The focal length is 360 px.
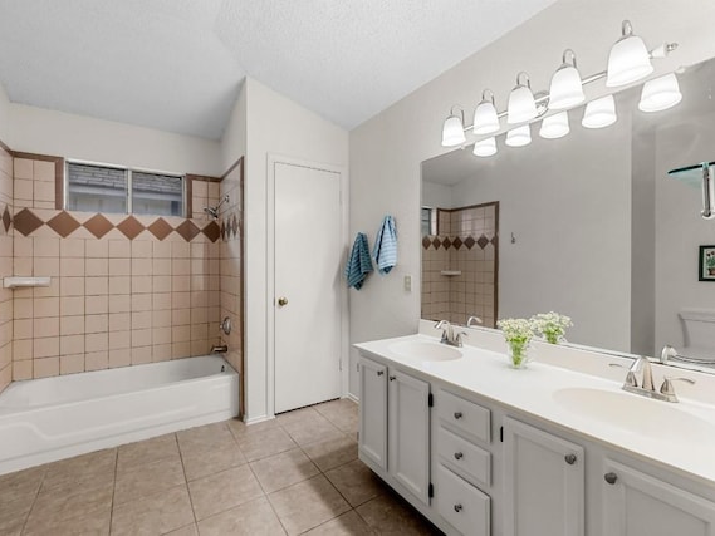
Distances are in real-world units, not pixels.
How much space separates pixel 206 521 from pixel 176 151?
2954mm

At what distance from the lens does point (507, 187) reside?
192cm

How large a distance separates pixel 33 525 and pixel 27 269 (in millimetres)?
1883

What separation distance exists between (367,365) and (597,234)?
1.29 metres

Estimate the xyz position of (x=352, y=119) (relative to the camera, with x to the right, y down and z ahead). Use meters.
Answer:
(-0.04, -1.23, 2.95)

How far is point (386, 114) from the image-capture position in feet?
8.89

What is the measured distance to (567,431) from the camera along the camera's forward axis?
1.10 metres

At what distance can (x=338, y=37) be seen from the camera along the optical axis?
2.13 meters

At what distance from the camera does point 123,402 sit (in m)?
2.47

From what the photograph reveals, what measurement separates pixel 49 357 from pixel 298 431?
6.79 feet

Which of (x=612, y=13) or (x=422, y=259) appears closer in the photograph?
(x=612, y=13)

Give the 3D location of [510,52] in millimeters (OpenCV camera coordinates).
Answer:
(806, -1135, 1862)

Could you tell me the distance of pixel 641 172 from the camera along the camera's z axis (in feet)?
4.64

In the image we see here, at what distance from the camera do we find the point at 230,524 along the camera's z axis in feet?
5.67

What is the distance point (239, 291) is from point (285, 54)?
1740 millimetres

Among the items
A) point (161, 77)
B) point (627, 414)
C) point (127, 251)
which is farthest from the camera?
point (127, 251)

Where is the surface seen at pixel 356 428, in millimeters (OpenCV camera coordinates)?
(-8, 1199, 2657)

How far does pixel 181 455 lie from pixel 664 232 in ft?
9.39

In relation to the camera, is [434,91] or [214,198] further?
[214,198]

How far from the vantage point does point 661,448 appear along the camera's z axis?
3.13 feet

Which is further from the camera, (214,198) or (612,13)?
(214,198)

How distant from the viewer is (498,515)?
51.8 inches

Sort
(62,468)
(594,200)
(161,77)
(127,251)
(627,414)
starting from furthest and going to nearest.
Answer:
(127,251)
(161,77)
(62,468)
(594,200)
(627,414)
